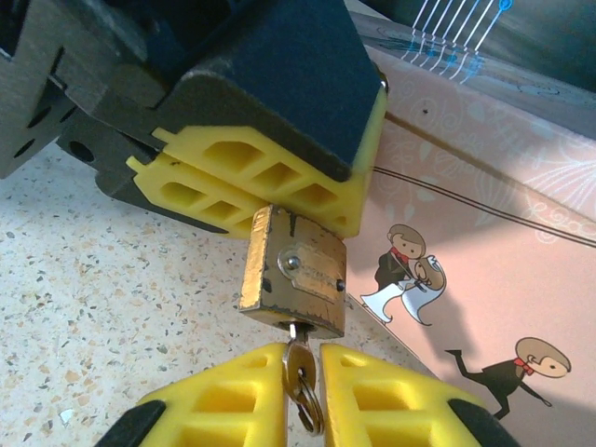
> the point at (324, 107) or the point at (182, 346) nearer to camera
The point at (324, 107)
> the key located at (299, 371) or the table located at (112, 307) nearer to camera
The key
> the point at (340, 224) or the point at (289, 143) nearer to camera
The point at (289, 143)
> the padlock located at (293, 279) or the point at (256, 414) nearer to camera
The point at (256, 414)
